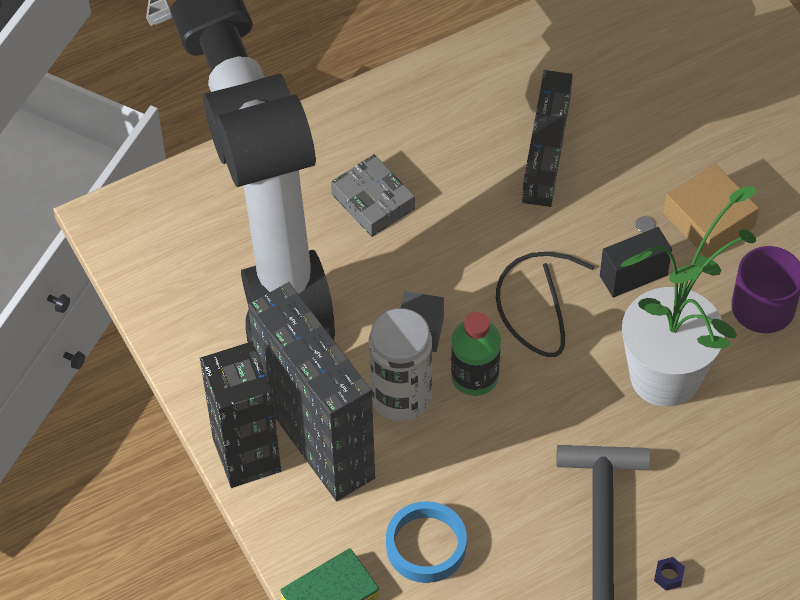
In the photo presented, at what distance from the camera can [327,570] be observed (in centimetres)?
268.3

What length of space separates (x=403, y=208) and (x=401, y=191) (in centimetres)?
2.2

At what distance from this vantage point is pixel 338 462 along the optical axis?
2.681 m

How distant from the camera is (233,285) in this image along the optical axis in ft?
9.591

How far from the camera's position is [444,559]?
8.911 feet

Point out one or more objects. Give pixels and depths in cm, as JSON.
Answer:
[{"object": "bottle", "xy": [475, 355], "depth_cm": 275.9}]

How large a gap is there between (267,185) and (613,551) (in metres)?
0.593

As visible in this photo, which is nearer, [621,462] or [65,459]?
[621,462]

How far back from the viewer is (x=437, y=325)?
9.284ft

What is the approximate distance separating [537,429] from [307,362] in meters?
0.346

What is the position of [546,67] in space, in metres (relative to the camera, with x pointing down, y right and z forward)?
(-0.313, 0.197, 3.104)

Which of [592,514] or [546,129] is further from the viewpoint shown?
[546,129]

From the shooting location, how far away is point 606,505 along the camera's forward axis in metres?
2.724

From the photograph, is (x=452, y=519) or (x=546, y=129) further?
(x=546, y=129)

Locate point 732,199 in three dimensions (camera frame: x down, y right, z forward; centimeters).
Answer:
(-11.4, 37.6, 260.2)

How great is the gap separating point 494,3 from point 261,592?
47.22 inches

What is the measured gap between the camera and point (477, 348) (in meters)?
2.755

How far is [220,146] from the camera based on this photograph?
262.7 cm
